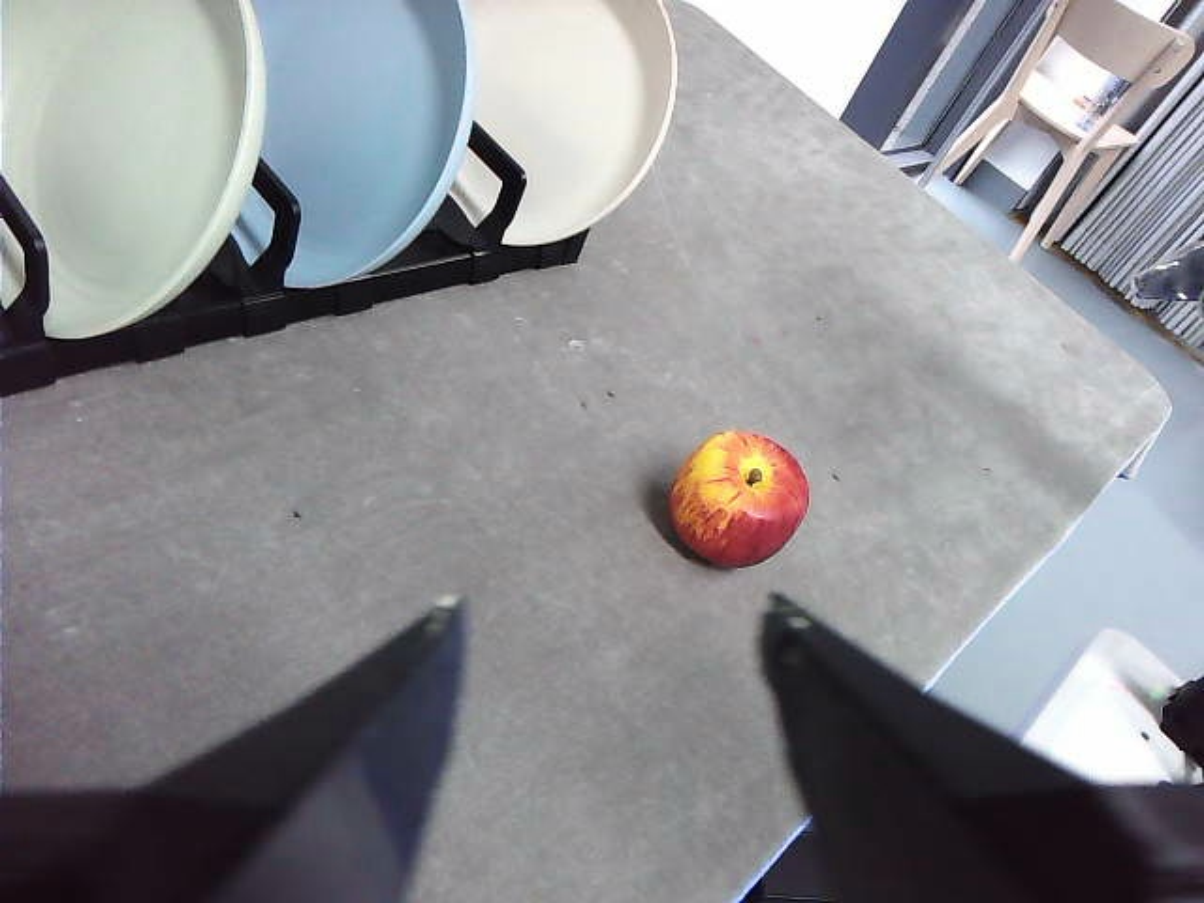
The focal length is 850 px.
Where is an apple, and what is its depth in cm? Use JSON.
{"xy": [742, 493], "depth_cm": 44.3}
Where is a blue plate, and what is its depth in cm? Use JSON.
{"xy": [369, 76], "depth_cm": 47.2}
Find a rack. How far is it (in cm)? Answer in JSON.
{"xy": [236, 300], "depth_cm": 45.7}
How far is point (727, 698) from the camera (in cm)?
43.1
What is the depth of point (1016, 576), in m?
0.59
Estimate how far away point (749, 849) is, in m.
0.38
